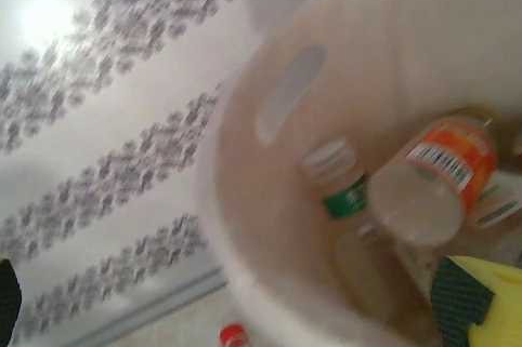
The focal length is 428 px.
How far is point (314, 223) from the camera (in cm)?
32.4
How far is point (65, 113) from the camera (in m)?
0.415
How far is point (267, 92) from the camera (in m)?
0.307
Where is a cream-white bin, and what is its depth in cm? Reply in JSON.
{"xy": [246, 179], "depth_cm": 25.8}
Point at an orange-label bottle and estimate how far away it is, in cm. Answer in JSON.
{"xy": [441, 168], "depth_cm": 25.9}
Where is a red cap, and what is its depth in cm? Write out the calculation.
Position in the image: (231, 335)
Opposite edges: (221, 344), (245, 330)
Apparent span = √((245 − 221)² + (344 − 330)²) = 28 px
True span ≈ 2.9 cm
Depth = focal length × true span ÷ apparent span = 428 × 2.9 ÷ 28 = 44.3 cm
